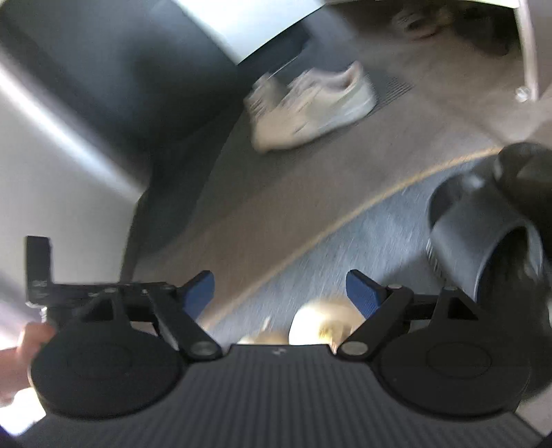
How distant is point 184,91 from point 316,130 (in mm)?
801

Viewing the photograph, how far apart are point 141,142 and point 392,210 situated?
1185 mm

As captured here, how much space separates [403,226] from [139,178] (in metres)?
1.036

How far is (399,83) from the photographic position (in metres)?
0.472

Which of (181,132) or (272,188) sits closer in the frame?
(272,188)

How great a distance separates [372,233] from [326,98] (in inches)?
10.26

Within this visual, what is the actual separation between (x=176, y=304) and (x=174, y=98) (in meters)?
1.160

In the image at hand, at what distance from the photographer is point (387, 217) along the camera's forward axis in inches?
13.30

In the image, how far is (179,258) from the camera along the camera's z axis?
0.632 meters

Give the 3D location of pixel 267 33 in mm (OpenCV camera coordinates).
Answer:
(-49, -638, 739)

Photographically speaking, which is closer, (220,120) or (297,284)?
(297,284)

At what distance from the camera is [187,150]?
1083 mm

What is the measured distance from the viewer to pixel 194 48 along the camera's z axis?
0.862m

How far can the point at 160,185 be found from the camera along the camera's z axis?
1.024 meters

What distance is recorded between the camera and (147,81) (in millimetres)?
907

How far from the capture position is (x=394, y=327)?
66 mm

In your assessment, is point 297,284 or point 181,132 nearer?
point 297,284

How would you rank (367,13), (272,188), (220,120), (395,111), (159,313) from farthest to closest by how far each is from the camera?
(220,120)
(367,13)
(272,188)
(395,111)
(159,313)

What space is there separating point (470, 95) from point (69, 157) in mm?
1329

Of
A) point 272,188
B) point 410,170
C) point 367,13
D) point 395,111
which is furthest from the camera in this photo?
point 367,13

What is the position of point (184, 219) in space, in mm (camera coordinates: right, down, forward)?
(-294, 14, 737)

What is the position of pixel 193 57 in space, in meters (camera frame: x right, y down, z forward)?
(-0.374, -0.669, 0.889)

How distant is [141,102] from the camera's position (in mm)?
963
